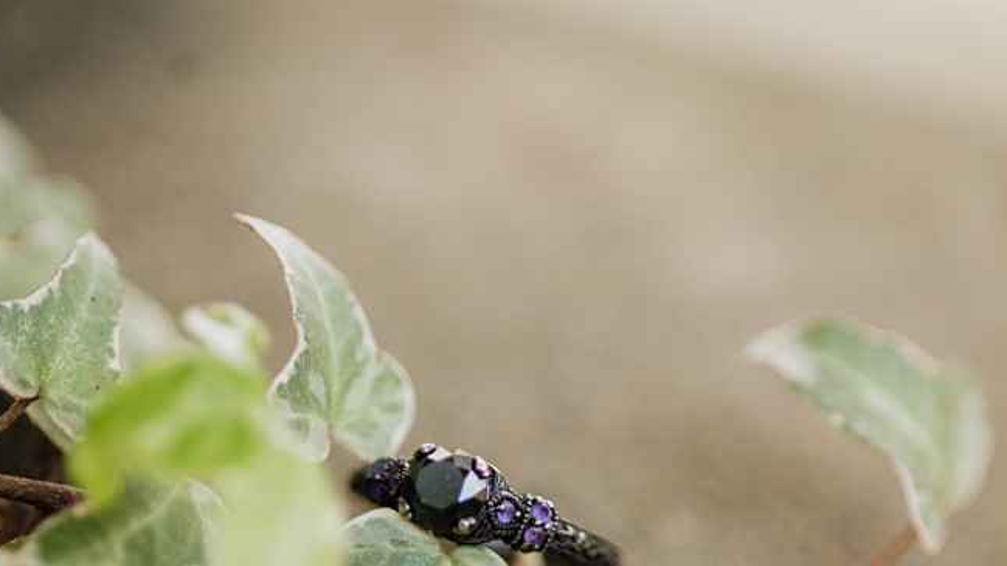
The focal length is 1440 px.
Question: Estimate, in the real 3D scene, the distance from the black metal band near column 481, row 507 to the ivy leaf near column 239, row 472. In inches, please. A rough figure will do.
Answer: 1 in

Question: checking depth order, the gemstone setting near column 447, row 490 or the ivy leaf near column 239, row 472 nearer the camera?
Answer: The ivy leaf

